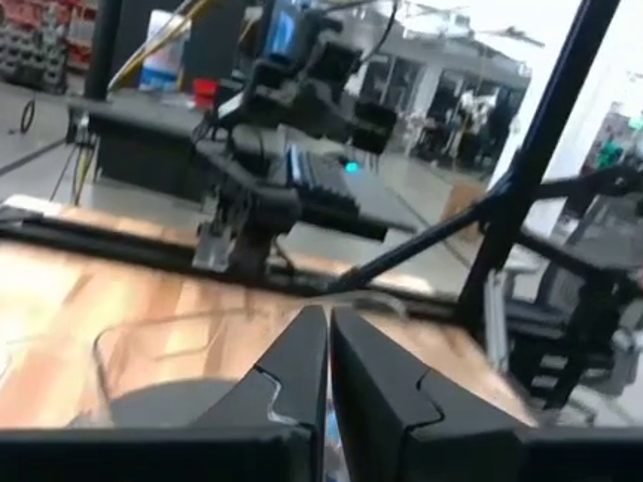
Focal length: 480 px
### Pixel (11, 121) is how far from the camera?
Roughly 4028 mm

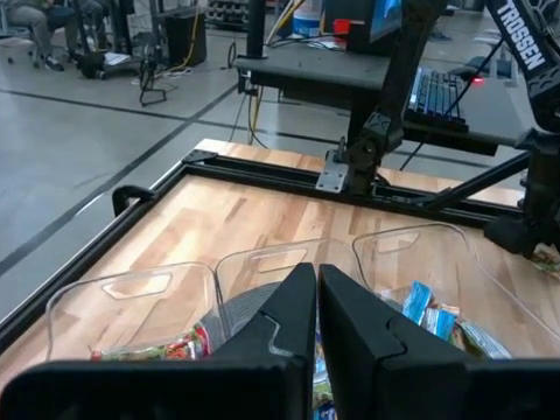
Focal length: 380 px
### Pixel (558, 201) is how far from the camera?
Roughly 534 mm

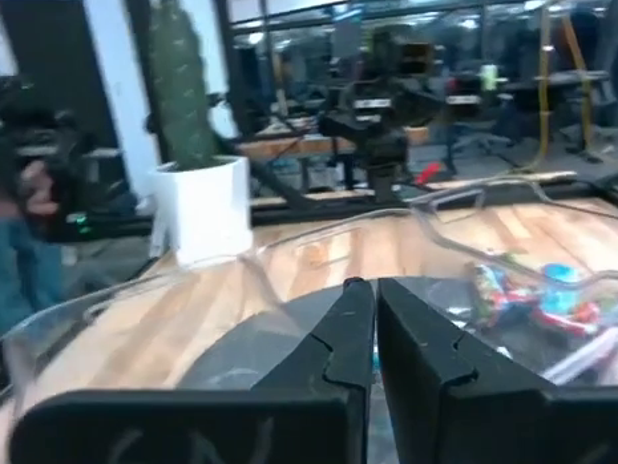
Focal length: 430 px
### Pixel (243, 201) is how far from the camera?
Roughly 667 mm

